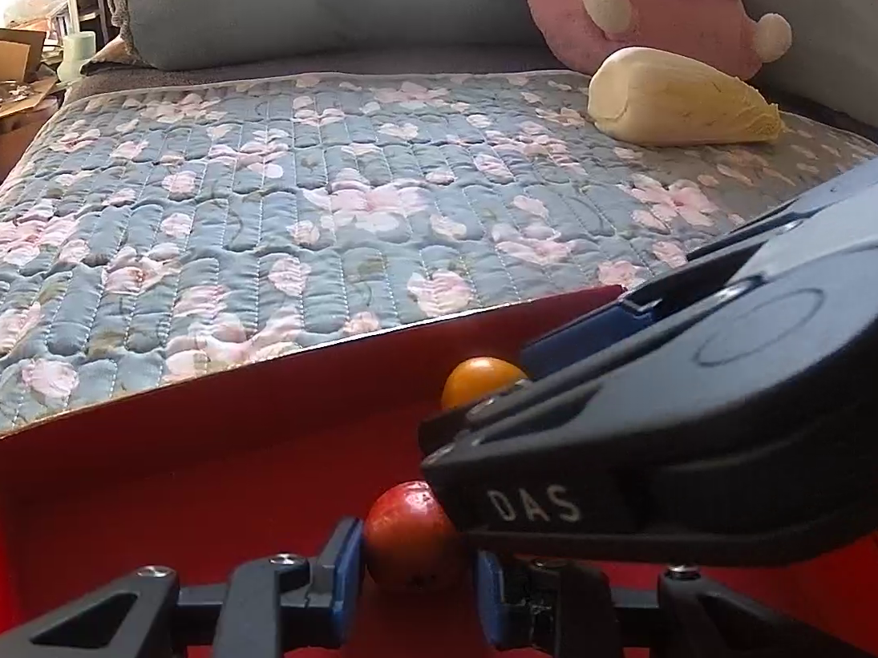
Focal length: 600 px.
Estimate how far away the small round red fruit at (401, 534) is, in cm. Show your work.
Real size ≈ 2.6 cm
Endpoints: (378, 498), (438, 591)
Apparent size = sqrt((438 - 378)^2 + (591 - 498)^2) = 111 px
Distance from the camera = focal length * real size / apparent size = 600 * 2.6 / 111 = 14.1 cm
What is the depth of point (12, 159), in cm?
133.6
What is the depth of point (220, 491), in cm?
18.0
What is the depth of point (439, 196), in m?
0.337
